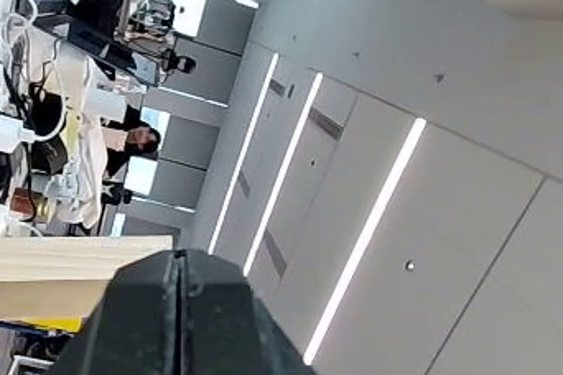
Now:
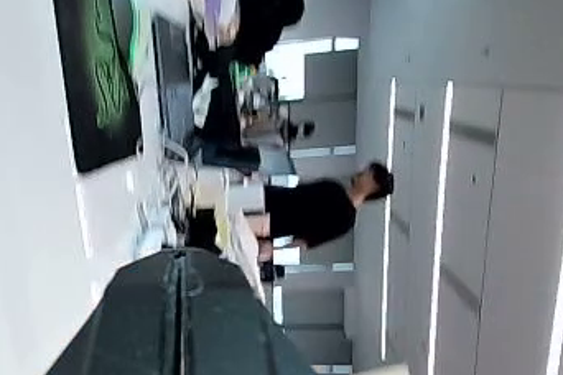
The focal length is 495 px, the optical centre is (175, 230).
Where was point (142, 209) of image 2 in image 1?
out of view
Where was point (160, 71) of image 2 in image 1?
out of view
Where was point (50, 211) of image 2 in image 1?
out of view
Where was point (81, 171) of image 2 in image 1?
out of view
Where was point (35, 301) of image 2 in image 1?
out of view
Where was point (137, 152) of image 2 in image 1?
out of view
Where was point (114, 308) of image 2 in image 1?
on the gripper
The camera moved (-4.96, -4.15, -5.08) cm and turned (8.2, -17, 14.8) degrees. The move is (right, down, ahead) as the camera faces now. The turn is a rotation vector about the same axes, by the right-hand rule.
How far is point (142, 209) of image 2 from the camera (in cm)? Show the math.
Match in image 1: out of view, so can't triangulate
Depth ≈ 73.3 cm
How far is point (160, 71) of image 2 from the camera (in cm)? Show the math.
Match in image 1: out of view, so can't triangulate
Depth ≈ 86.8 cm
